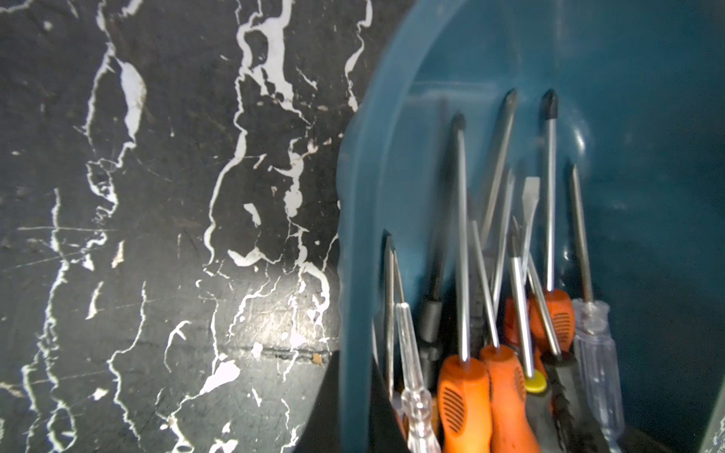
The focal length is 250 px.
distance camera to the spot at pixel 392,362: 12.5 centimeters
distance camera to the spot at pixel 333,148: 12.2 centimeters
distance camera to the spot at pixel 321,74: 11.6 centimeters
